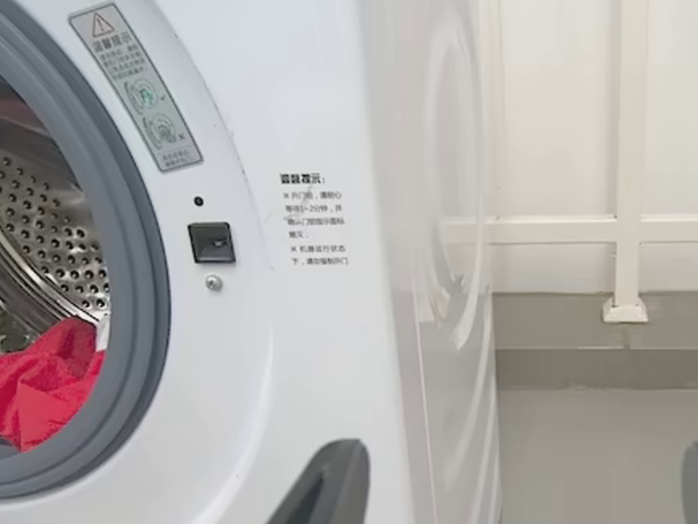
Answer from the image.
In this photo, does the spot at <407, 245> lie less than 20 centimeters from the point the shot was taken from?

no

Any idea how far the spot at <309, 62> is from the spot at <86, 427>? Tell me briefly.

About 25.6 centimeters.

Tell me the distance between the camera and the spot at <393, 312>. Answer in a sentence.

Its depth is about 40.7 centimeters.

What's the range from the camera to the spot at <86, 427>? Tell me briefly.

49.0 centimeters.

